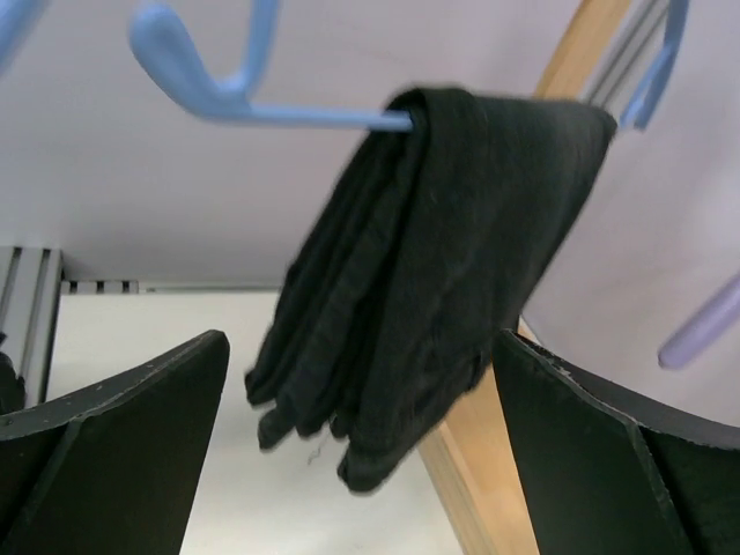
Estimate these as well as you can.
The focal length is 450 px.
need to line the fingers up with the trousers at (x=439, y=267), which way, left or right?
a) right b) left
a

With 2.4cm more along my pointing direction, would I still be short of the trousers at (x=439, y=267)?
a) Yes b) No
a

